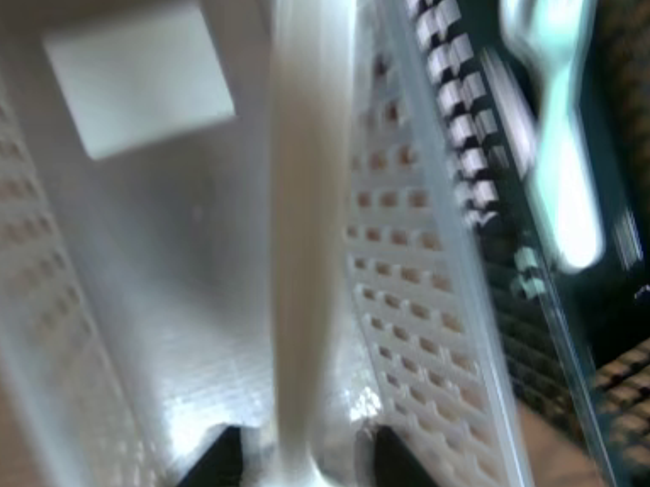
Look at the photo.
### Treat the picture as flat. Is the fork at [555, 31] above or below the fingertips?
Above

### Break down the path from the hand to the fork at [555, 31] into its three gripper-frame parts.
Right: 11.0 cm, up: 5.6 cm, forward: 18.3 cm

